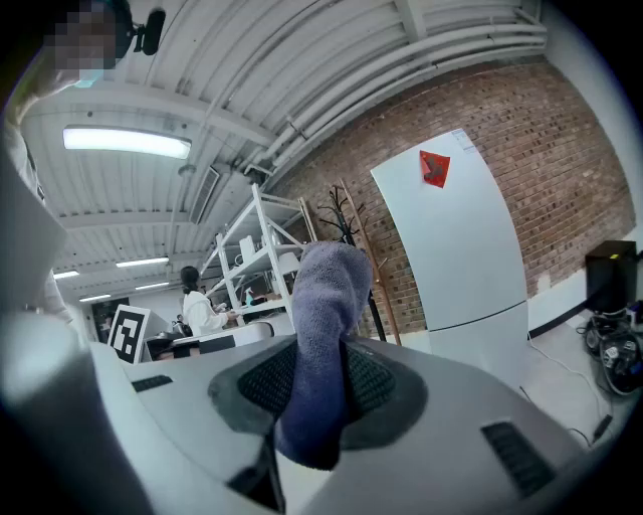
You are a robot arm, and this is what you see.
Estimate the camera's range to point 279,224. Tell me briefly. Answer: 176.3 cm, roughly.
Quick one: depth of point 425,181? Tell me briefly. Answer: About 54.7 cm from the camera.
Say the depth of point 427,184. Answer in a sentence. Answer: The camera is 54.7 cm from point 427,184.
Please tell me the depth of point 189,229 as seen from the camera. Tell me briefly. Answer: About 253.3 cm from the camera.
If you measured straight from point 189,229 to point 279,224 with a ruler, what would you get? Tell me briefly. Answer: ~236.0 cm
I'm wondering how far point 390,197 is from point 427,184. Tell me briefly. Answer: Around 17.8 cm, point to point.
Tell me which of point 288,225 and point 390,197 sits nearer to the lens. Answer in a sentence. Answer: Point 390,197 is in front.
